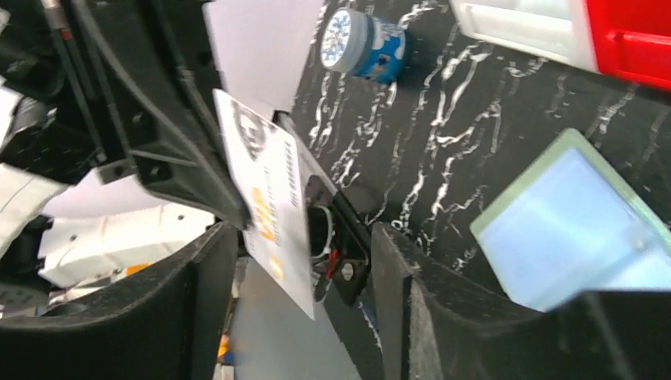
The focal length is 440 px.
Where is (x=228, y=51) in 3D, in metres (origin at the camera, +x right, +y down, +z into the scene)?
(-0.174, -0.224, 0.692)

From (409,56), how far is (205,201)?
313 millimetres

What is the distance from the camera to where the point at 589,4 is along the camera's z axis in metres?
0.212

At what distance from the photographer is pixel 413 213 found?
1.352ft

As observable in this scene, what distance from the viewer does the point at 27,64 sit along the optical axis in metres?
0.244

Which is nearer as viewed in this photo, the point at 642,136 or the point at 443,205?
the point at 642,136

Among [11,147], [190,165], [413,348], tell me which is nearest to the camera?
[413,348]

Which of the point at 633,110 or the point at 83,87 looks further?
the point at 633,110

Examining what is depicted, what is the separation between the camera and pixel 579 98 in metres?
0.278

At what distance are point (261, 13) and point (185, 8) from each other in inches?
20.42

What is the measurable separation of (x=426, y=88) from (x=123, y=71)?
0.297 meters

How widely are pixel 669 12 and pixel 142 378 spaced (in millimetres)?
280

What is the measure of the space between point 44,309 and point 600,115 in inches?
21.22

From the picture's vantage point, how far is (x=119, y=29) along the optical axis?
7.26 inches

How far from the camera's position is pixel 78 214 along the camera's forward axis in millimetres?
703

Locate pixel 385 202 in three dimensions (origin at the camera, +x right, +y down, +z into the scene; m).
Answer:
(0.052, 0.012, 0.455)

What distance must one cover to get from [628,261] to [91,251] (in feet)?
1.490

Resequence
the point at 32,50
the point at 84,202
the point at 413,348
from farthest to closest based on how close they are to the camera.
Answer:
the point at 84,202 > the point at 32,50 > the point at 413,348

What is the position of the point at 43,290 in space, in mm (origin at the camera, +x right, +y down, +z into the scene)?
(-305, 105, 444)

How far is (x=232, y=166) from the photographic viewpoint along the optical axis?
0.592 ft

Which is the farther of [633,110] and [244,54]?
[244,54]

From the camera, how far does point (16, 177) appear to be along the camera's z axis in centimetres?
31.9

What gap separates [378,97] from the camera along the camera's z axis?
493mm
